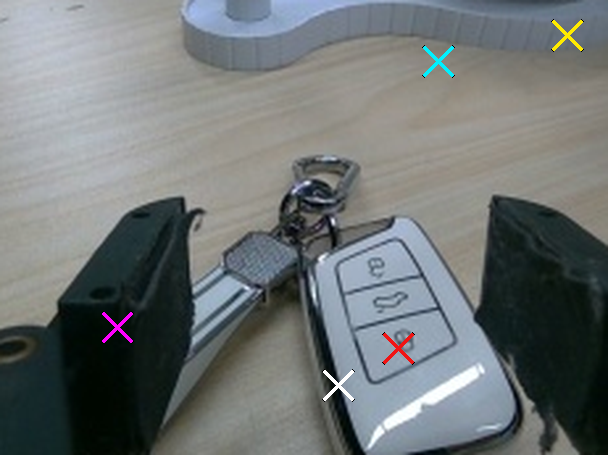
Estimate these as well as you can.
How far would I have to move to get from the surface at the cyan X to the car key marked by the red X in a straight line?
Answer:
16.1 cm
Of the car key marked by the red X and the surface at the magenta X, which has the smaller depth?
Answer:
the surface at the magenta X
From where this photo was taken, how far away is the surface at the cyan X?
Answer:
25.0 cm
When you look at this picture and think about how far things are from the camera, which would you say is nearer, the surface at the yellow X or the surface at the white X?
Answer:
the surface at the white X
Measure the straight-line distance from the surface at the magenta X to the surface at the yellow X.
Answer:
25.6 cm
